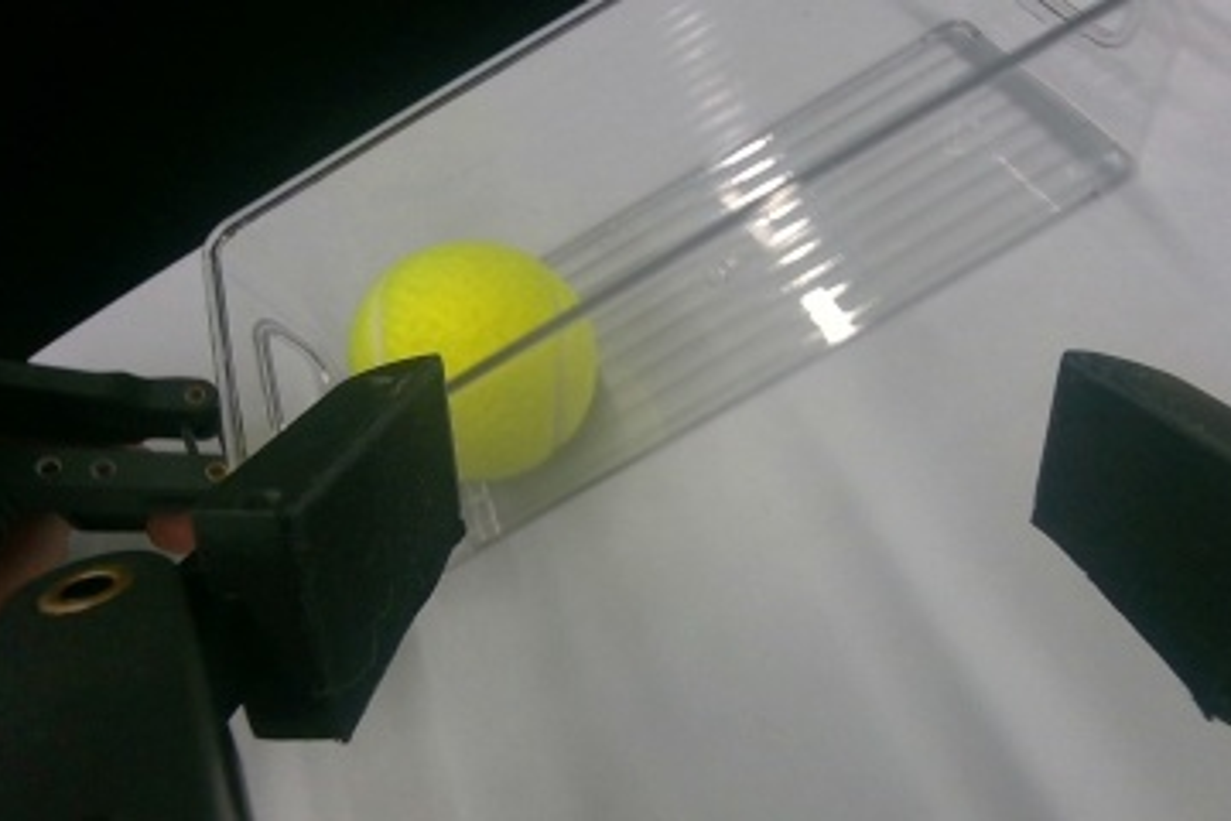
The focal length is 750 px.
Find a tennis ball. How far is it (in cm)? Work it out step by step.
Location: (463, 299)
Edges: (397, 264), (569, 435)
Span in the image = √((569 − 397)² + (435 − 264)²) = 243 px
True span ≈ 6.5 cm
Distance = focal length × true span / span in the image = 750 × 6.5 / 243 = 20.1 cm
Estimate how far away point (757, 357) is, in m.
0.233
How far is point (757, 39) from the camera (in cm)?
29.9
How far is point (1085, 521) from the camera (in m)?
0.088
